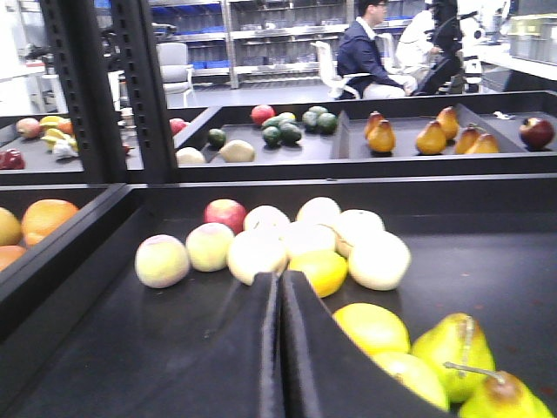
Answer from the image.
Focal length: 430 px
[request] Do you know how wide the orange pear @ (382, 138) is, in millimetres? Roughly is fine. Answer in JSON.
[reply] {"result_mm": 72}
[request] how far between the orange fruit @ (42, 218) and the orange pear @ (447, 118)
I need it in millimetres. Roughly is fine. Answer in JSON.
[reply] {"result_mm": 1016}
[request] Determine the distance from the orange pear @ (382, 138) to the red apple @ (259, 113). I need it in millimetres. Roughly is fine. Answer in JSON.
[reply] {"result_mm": 519}
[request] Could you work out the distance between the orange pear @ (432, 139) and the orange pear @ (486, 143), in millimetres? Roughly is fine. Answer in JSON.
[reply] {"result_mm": 168}
